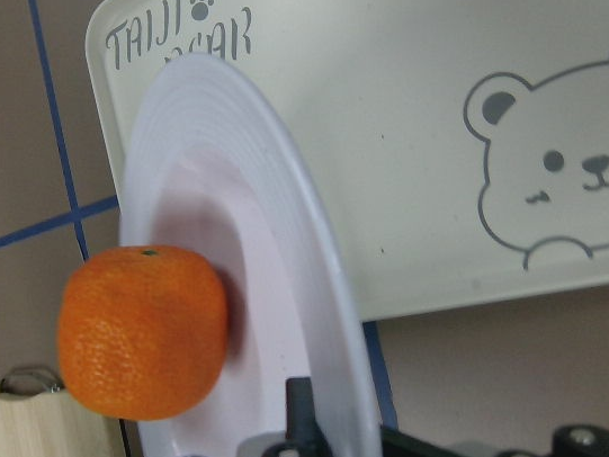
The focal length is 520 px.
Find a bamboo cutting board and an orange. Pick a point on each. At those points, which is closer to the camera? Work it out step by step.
Bamboo cutting board: at (39, 444), depth ≈ 47.2 cm
Orange: at (144, 312), depth ≈ 19.2 cm
Depths: 19.2 < 47.2
Closer to the camera: orange
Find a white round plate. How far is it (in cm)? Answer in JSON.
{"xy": [220, 187], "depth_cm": 19.7}
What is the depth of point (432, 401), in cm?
29.6
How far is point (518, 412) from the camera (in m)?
0.273
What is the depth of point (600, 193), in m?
0.247
